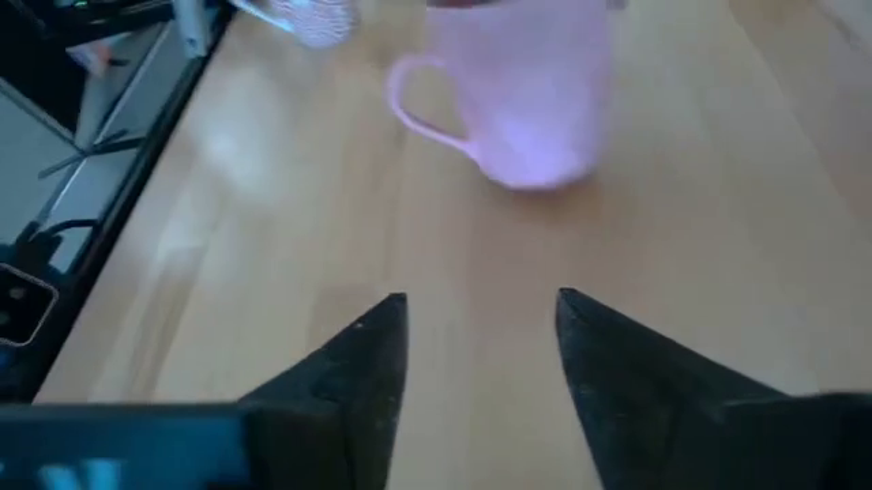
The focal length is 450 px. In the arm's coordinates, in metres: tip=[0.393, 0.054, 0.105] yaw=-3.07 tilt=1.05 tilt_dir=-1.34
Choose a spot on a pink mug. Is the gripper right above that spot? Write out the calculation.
Pink mug: pixel (519, 49)
Where the gripper would land: (528, 441)
Error right in the picture: about 0.025 m (measured in the arm's xy plane; from this camera angle, the point appears left of the landing spot)
Error up in the picture: about 0.129 m
Picture right, in the arm's axes = (cos(yaw), sin(yaw)) = (cos(-3.07), sin(-3.07)) = (-0.997, -0.072)
Picture up, in the arm's axes = (-sin(yaw), cos(yaw)) = (0.072, -0.997)
Move = error right * picture right + error up * picture up = 0.025 * (-0.997, -0.072) + 0.129 * (0.072, -0.997) = (-0.016, -0.130) m
New position = tip + move = (0.393, 0.054) + (-0.016, -0.130) = (0.377, -0.076) m
Distance to move = sqrt((-0.016)^2 + (-0.130)^2) = 0.131 m
Lined up (within 0.02 m)? 0.131 >= 0.02, so no
